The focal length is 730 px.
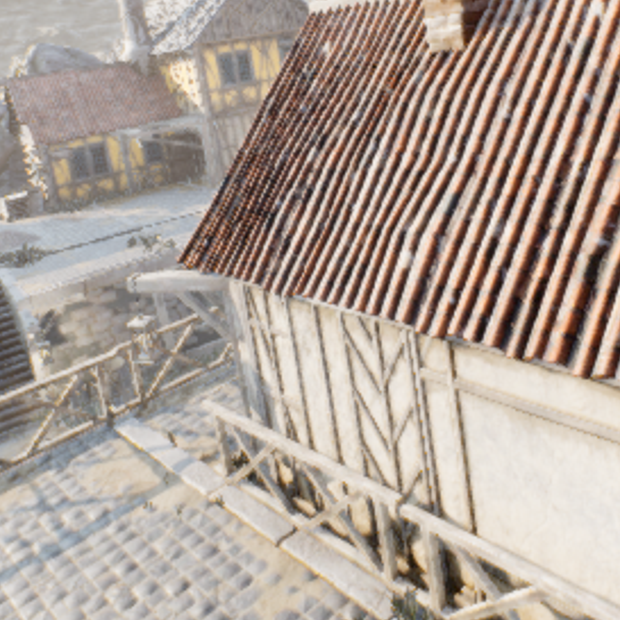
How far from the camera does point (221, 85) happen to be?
2964 cm

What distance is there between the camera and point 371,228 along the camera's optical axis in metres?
7.42

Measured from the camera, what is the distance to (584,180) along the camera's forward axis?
599 centimetres

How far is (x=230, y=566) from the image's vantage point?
8.77 m

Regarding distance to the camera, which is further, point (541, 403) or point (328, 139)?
point (328, 139)

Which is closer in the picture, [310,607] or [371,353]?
[371,353]

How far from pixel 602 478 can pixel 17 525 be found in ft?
24.8

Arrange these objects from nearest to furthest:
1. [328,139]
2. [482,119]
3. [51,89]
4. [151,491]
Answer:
[482,119]
[328,139]
[151,491]
[51,89]

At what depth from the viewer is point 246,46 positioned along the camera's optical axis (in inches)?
1173

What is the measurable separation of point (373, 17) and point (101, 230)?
18748 millimetres

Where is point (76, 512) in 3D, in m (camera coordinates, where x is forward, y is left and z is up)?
(10.20, 3.07, -2.52)

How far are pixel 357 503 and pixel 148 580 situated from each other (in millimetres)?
2485

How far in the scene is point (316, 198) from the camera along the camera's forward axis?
818 centimetres

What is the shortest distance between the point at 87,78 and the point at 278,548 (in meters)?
27.8

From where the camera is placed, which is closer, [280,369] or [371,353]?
[371,353]

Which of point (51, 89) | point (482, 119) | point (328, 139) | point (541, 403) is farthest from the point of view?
point (51, 89)

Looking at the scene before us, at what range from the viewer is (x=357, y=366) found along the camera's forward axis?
761 cm

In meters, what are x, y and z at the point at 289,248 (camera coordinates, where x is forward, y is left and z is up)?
(8.21, 0.23, 0.75)

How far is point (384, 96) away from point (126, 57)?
90.6 feet

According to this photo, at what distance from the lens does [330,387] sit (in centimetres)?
811

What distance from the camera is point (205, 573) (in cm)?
874

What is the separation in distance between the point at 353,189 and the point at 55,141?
2505 cm

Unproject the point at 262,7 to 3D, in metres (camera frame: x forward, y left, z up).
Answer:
(29.41, 2.07, 13.07)
